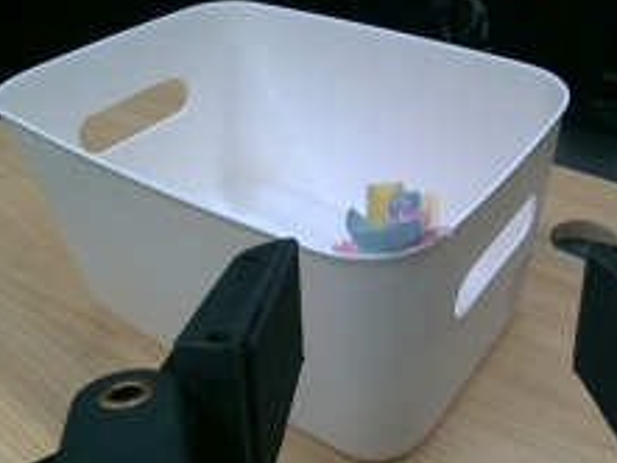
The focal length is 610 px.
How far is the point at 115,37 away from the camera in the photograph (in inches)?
14.84

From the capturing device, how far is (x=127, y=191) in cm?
26.4

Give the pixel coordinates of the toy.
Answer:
[392, 218]

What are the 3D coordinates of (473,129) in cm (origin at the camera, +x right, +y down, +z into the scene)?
(9.6, -5.9, 34.6)

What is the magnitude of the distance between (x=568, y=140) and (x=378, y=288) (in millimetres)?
1578

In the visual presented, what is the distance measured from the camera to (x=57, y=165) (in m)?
0.30

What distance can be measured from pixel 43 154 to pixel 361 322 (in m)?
0.18

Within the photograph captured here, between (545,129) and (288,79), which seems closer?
(545,129)

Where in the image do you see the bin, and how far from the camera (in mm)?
[146, 213], 267 mm

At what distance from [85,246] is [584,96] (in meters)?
1.44

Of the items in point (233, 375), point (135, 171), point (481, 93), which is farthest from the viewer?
point (135, 171)

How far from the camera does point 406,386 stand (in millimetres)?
250

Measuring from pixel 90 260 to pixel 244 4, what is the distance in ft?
0.63

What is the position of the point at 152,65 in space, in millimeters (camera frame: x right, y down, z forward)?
(-95, -103, 400)

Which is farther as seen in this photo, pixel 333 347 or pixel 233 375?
pixel 333 347

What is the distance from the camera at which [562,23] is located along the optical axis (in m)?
1.43

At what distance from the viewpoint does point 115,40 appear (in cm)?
37.8

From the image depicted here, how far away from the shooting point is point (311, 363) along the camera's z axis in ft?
0.84

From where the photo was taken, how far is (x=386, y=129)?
391mm
